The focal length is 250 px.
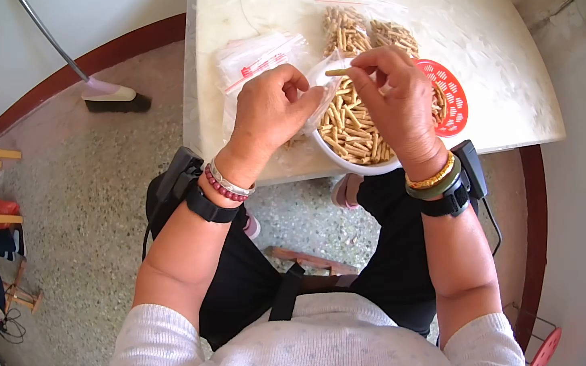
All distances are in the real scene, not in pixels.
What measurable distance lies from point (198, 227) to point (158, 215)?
0.073 metres

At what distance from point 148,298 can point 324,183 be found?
27.86 inches

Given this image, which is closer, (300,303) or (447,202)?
(447,202)

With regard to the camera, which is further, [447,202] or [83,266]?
[83,266]

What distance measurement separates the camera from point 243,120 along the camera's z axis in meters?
0.249

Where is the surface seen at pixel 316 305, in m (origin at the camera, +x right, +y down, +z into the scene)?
(0.037, 0.186, 0.342)

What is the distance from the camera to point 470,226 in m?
0.229

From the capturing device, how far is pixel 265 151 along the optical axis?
24.5 cm

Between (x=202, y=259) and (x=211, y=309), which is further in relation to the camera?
(x=211, y=309)

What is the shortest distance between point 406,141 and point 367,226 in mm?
696

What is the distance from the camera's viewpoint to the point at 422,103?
0.200 meters

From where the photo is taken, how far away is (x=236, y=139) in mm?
249

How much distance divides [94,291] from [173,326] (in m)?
0.999

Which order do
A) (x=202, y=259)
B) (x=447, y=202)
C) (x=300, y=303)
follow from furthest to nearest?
1. (x=300, y=303)
2. (x=202, y=259)
3. (x=447, y=202)

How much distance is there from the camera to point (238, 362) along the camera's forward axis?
7.32 inches

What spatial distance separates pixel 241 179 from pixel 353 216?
686 millimetres

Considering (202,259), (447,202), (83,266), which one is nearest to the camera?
(447,202)

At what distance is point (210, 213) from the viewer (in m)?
0.257

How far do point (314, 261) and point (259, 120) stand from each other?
677mm

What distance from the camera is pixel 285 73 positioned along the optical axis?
249 mm

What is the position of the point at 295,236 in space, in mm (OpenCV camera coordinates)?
(11, 185, 848)

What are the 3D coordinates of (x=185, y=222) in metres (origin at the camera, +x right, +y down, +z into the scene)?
(-0.122, 0.046, 0.261)

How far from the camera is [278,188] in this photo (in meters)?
0.861
